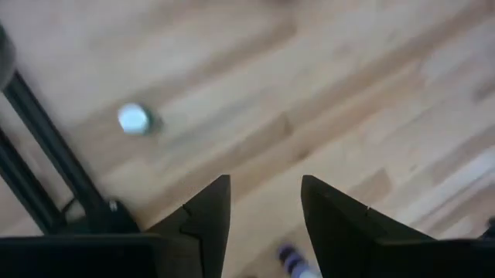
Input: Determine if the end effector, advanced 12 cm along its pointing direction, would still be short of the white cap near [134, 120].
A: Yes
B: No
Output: A
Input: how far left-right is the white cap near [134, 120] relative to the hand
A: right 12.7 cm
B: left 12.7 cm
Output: B
